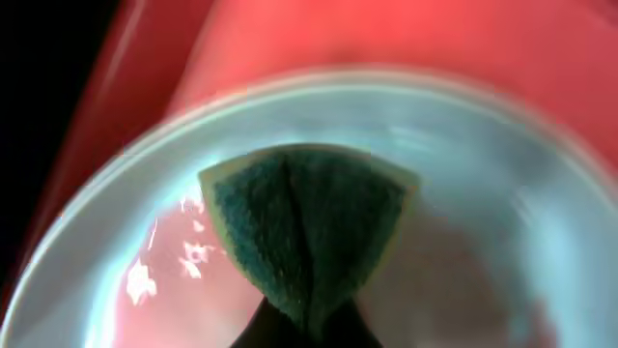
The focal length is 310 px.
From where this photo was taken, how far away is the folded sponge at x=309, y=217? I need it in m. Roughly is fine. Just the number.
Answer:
0.08
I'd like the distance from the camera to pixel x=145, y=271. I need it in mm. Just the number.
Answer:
94
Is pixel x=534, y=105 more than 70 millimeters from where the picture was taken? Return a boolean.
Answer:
true
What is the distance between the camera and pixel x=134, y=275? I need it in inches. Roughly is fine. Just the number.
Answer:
4
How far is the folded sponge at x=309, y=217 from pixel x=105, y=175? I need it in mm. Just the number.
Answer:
59
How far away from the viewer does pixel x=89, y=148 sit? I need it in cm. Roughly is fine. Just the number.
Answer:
8
